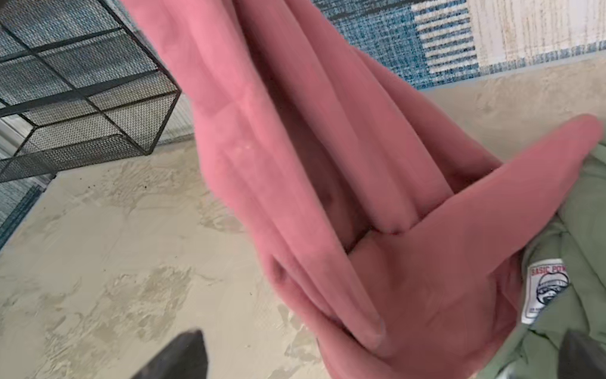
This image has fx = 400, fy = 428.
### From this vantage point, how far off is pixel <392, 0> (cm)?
47.5

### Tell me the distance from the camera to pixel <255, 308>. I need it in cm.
46.0

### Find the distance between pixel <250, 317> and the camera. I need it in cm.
45.7

